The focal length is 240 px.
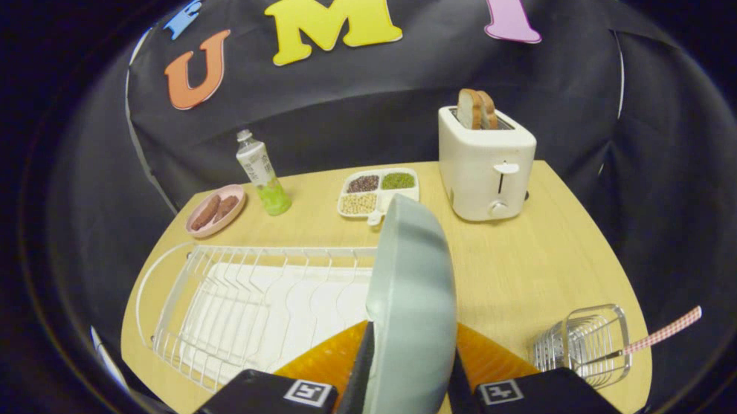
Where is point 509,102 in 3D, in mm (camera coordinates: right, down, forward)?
(372, -353, 525)

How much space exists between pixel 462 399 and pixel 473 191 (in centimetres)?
33.5

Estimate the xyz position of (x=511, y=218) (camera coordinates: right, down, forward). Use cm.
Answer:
(25.3, 2.0, 37.4)

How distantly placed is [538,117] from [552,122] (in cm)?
5.8

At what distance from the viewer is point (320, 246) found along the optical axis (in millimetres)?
424

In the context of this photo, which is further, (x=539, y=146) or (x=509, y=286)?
(x=539, y=146)

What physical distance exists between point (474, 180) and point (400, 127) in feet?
1.230

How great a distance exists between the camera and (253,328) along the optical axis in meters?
0.295

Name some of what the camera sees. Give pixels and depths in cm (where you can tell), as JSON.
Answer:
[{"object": "spoon", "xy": [659, 337]}, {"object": "plate", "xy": [411, 319]}, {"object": "white wire dish rack", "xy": [253, 305]}, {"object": "clear bottle", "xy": [262, 174]}, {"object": "white toaster", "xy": [486, 163], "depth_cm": 30.5}, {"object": "table", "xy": [521, 276], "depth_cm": 27.7}]

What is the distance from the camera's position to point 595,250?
260mm

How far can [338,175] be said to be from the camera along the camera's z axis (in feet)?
2.055

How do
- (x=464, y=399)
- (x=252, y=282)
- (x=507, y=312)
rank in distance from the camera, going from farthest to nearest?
1. (x=252, y=282)
2. (x=507, y=312)
3. (x=464, y=399)

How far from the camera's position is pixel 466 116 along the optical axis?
0.363 meters

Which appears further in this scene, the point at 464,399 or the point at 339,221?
the point at 339,221

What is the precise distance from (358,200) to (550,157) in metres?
0.631

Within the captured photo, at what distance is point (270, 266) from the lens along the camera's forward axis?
15.65 inches

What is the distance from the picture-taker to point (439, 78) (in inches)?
20.61

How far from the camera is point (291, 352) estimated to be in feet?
0.832
